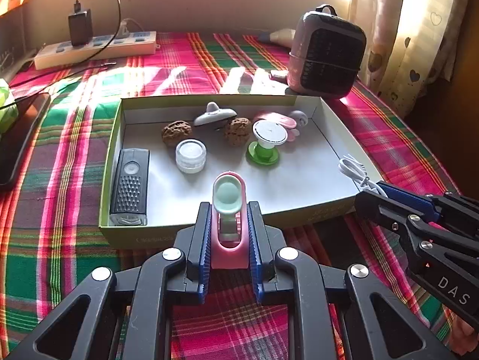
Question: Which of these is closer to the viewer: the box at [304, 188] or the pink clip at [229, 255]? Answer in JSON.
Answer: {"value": "pink clip"}

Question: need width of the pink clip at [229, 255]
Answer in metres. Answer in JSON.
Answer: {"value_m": 0.017}

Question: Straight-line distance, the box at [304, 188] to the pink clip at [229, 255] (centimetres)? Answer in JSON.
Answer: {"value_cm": 13.8}

